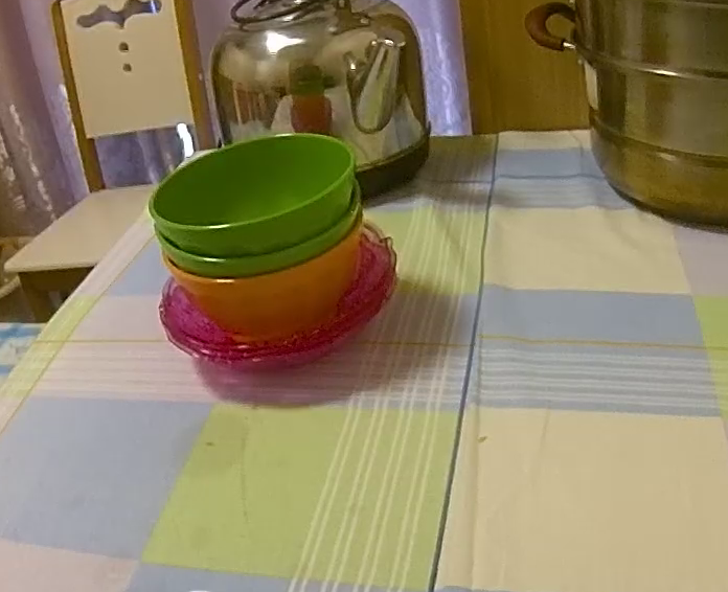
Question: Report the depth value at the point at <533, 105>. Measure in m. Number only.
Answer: 0.885

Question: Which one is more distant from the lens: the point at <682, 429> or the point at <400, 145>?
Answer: point at <400, 145>

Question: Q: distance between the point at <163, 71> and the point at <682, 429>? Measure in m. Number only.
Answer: 1.602

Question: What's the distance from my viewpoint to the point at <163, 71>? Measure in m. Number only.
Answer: 1.765

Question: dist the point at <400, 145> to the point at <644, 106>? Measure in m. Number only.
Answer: 0.254

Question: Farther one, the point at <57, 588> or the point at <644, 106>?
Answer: point at <644, 106>

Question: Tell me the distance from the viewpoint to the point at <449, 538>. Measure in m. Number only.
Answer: 0.409

